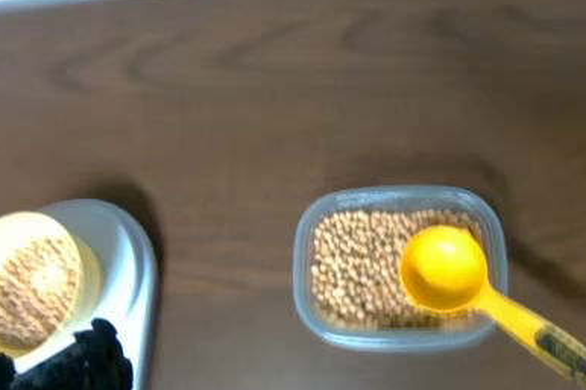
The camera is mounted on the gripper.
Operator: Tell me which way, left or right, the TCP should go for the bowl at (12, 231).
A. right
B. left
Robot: B.
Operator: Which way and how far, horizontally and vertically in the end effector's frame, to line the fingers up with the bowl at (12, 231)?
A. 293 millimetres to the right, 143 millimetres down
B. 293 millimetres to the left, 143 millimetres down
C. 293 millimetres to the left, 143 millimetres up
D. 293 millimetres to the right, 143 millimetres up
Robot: B.
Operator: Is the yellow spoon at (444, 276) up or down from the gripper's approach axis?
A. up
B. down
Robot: B.
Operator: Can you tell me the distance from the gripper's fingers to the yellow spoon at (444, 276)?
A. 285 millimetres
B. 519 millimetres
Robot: A.
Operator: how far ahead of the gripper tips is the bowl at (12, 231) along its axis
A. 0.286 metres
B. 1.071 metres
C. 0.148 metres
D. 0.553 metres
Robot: A.
